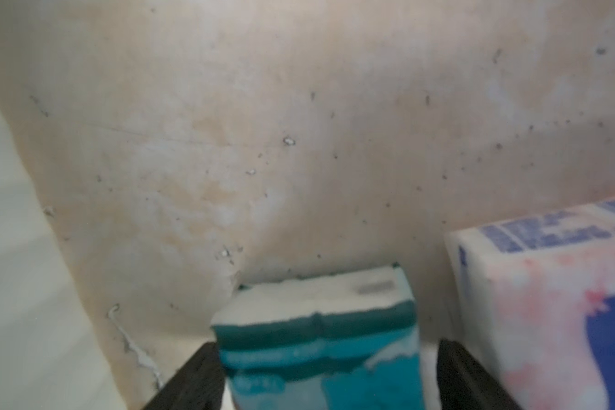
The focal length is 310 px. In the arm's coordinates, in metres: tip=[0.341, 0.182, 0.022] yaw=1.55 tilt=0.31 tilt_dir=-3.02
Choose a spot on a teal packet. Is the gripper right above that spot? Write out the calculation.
Teal packet: pixel (319, 362)
Going straight down, the gripper lands at: (319, 361)
Offset right in the image ~ 0.001 m
Offset up in the image ~ 0.013 m
Image right, in the arm's axes = (cos(yaw), sin(yaw)) = (cos(1.55), sin(1.55)) = (0.021, 1.000)
Image up, in the arm's axes = (-sin(yaw), cos(yaw)) = (-1.000, 0.021)
Move = offset right * image right + offset up * image up = 0.001 * (0.021, 1.000) + 0.013 * (-1.000, 0.021) = (-0.013, 0.001) m
Target = tip + move = (0.341, 0.182) + (-0.013, 0.001) = (0.328, 0.183) m
Length of the move = sqrt((-0.013)**2 + 0.001**2) = 0.013 m
Lined up (within 0.02 m)? 0.013 < 0.02, so yes
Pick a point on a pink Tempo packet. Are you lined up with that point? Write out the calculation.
Pink Tempo packet: pixel (605, 321)
Going straight down, the gripper lands at: (319, 361)
Offset right in the image ~ 0.067 m
Offset up in the image ~ 0.025 m
Image right, in the arm's axes = (cos(yaw), sin(yaw)) = (cos(1.55), sin(1.55)) = (0.021, 1.000)
Image up, in the arm's axes = (-sin(yaw), cos(yaw)) = (-1.000, 0.021)
Move = offset right * image right + offset up * image up = 0.067 * (0.021, 1.000) + 0.025 * (-1.000, 0.021) = (-0.024, 0.068) m
Target = tip + move = (0.341, 0.182) + (-0.024, 0.068) = (0.317, 0.250) m
Length of the move = sqrt((-0.024)**2 + 0.068**2) = 0.072 m
Lined up (within 0.02 m)? 0.072 >= 0.02, so no
